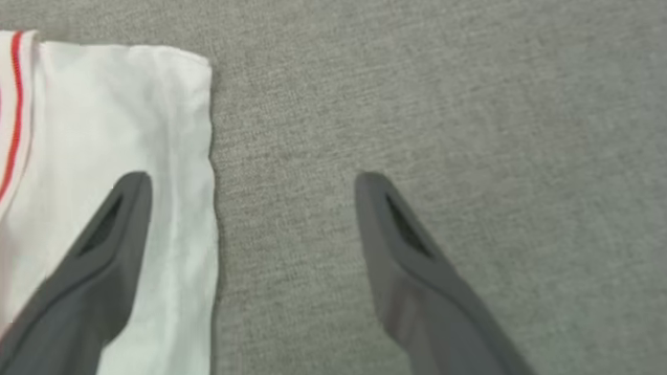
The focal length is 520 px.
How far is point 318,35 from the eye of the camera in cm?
17.9

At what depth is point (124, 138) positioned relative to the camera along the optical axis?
160 mm

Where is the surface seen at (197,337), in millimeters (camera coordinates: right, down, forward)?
(-42, 46, 154)

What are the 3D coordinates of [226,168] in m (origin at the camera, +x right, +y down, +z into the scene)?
(-0.036, -0.007, 0.167)

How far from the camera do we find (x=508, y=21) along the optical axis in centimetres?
17.8

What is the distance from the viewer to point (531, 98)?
170 mm

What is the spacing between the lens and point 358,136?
16.9 centimetres

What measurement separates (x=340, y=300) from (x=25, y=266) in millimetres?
102

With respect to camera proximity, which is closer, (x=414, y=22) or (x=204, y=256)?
(x=204, y=256)

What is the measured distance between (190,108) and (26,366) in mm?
119

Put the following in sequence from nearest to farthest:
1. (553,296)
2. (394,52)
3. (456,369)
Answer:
(456,369), (553,296), (394,52)

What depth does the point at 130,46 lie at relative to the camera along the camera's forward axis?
0.174m

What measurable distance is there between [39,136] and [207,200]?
63mm

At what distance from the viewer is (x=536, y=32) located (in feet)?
0.580

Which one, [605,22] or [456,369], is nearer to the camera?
[456,369]

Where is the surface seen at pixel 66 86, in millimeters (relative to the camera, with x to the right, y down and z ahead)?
(-93, -35, 164)

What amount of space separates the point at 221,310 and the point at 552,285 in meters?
0.096

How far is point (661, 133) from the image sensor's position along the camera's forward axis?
165 millimetres

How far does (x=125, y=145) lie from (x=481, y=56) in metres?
0.121

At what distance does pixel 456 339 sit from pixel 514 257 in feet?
0.292

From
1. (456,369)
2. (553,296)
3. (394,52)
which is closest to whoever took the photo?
(456,369)

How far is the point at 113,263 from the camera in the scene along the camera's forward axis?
8.0cm
